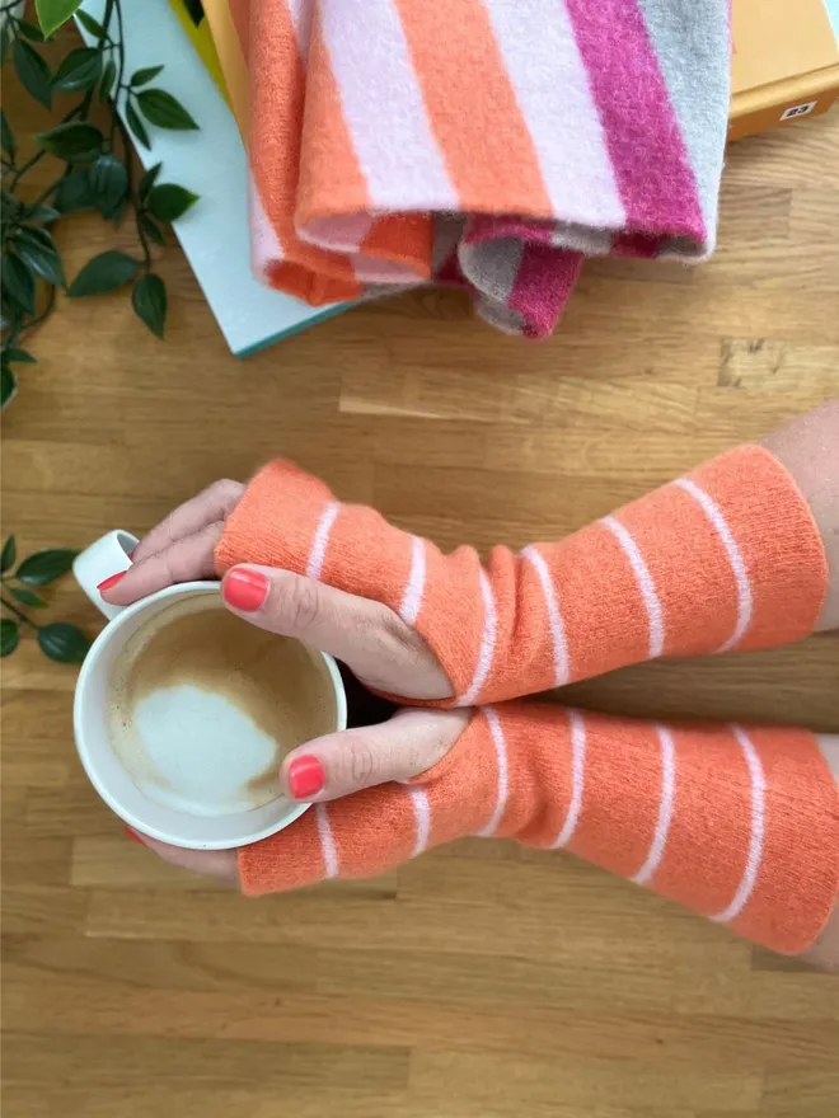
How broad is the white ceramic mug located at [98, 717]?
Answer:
around 0.087 m
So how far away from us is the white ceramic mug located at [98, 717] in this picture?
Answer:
around 0.409 m
